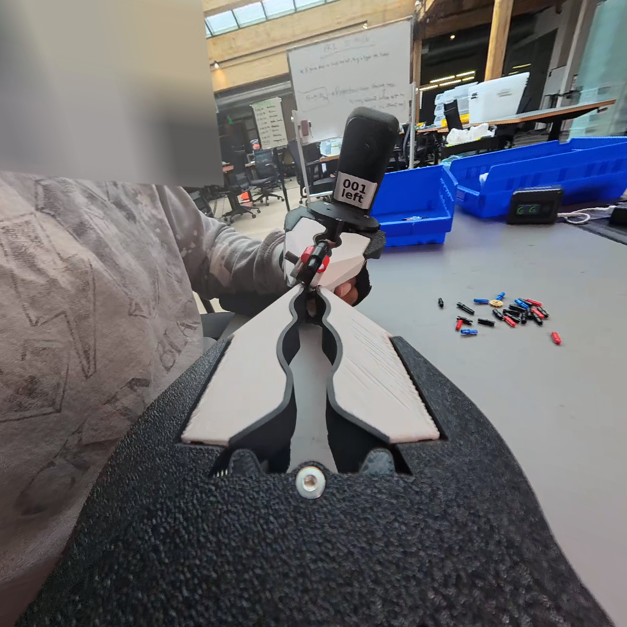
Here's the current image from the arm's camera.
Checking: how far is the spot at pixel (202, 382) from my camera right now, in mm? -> 78
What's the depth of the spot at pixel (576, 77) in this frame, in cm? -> 430.9
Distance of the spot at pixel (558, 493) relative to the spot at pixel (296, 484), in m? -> 0.196
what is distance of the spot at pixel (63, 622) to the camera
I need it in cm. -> 3.7
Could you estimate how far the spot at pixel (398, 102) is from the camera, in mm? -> 2059
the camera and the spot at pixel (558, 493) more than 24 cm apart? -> no
